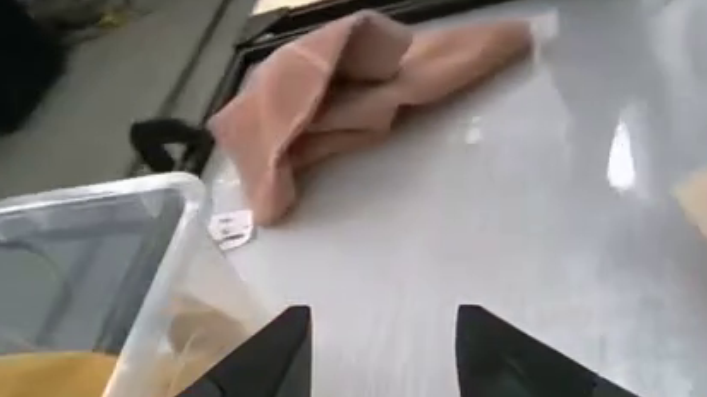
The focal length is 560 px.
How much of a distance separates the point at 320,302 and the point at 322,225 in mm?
73

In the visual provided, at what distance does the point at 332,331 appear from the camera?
1.209ft

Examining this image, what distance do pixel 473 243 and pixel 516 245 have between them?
0.028 m

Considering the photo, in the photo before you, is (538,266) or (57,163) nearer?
(538,266)

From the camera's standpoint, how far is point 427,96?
1.532 ft

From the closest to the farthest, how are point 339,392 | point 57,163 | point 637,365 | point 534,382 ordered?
point 534,382
point 637,365
point 339,392
point 57,163

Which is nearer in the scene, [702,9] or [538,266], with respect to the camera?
[538,266]

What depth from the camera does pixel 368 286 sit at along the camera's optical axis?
383 millimetres

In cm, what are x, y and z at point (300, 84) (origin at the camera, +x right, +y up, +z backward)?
(-4.2, 8.9, -44.5)

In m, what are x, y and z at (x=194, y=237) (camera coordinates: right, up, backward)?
(-0.072, -0.018, -0.249)

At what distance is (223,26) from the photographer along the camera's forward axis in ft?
9.509

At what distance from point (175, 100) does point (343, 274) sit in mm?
2357

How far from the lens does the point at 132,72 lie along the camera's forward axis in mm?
2931

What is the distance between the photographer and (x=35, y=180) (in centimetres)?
253.1

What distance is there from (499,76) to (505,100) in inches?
1.29

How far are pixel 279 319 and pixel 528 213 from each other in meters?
0.312

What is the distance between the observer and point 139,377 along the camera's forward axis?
0.208 metres

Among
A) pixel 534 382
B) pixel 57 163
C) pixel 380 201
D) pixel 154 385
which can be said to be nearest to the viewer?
pixel 534 382

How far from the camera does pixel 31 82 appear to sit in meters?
3.102

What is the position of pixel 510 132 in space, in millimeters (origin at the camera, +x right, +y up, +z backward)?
(121, 50, -437)

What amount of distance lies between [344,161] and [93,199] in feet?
0.740

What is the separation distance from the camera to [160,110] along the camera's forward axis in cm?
254.6

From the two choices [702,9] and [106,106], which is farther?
[106,106]
